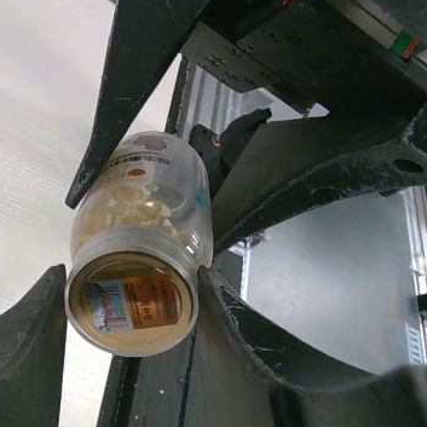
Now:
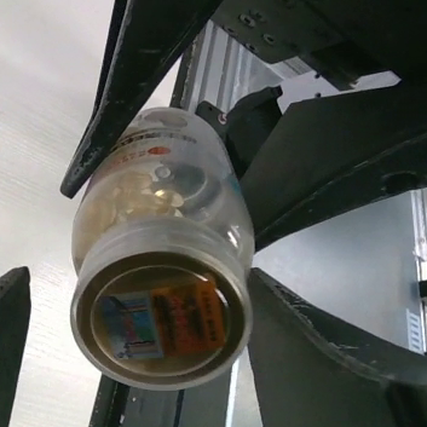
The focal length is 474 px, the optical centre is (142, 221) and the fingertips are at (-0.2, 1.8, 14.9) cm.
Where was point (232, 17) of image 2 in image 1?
[203, 57]
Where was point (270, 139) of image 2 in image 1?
[239, 159]
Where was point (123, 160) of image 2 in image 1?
[108, 180]
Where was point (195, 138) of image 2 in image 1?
[169, 160]
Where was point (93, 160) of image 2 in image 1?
[88, 178]
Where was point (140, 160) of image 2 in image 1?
[122, 180]
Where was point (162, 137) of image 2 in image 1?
[142, 160]
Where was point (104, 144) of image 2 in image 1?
[95, 167]
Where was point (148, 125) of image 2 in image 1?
[133, 149]
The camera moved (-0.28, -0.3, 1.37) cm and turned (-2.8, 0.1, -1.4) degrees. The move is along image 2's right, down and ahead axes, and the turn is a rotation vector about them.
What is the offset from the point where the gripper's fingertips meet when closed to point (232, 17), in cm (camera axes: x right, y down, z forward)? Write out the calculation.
Match in image 1: (203, 57)
Lens distortion: too large to triangulate
Estimated depth ~ 15.5 cm
Right of the camera = (x - centre x) * depth / focal length = (232 - 142) * 15.5 / 474 = 2.9 cm
Down from the camera = (y - centre y) * depth / focal length = (17 - 221) * 15.5 / 474 = -6.7 cm
From the fingertips = (right, down, depth) - fingertips = (2.9, -6.7, 15.5) - (-0.2, 1.8, 14.9) = (3.1, -8.5, 0.6) cm
Between the fingers? no
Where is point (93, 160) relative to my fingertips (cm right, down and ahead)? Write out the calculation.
Match in image 1: (88, 178)
Lens distortion: small
Corrected for the turn = (88, 178) rotated by (2.8, -0.1, 1.4) degrees = (88, 153)
Disparity in y = 153 - 160 = -7 px, too small to triangulate
Estimated depth ~ 14.6 cm
Right of the camera = (x - centre x) * depth / focal length = (93 - 142) * 14.6 / 474 = -1.5 cm
Down from the camera = (y - centre y) * depth / focal length = (160 - 221) * 14.6 / 474 = -1.9 cm
From the fingertips = (right, down, depth) - fingertips = (-1.5, -1.9, 14.6) - (-0.2, 1.8, 14.9) = (-1.3, -3.7, -0.3) cm
Between the fingers? no
